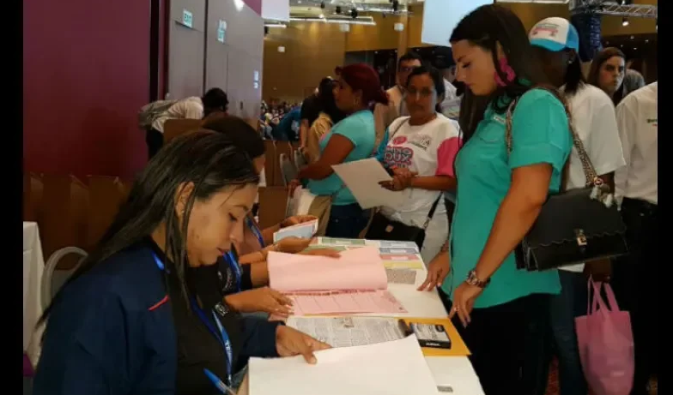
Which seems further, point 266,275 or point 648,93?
point 648,93

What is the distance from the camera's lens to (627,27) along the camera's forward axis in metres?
12.8

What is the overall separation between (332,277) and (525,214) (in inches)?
23.5

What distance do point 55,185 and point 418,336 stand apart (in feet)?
6.68

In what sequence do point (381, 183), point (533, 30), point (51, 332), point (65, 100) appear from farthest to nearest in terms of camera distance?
point (65, 100) > point (381, 183) > point (533, 30) > point (51, 332)

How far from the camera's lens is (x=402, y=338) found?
132cm

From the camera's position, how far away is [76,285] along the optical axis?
0.95m

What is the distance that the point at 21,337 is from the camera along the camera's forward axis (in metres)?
0.95

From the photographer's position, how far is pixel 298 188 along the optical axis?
318cm

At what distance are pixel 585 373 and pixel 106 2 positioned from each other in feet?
12.5

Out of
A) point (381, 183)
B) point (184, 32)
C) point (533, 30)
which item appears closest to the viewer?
point (533, 30)

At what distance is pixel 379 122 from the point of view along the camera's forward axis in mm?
4057

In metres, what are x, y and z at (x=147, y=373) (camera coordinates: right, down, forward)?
(-0.31, 0.29, 1.01)

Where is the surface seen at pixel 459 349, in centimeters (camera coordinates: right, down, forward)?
(27, 33, 135)

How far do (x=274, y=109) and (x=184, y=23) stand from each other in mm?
9516

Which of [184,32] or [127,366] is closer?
[127,366]

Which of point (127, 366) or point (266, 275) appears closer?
point (127, 366)

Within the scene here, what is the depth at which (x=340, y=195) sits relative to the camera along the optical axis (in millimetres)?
2932

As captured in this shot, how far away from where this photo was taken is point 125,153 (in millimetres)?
4806

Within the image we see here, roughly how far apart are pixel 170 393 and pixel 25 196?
1992mm

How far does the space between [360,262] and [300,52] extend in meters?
17.0

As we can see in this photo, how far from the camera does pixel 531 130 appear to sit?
1.44m

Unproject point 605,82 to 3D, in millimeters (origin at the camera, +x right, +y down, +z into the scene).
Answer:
(1388, -593, 3179)
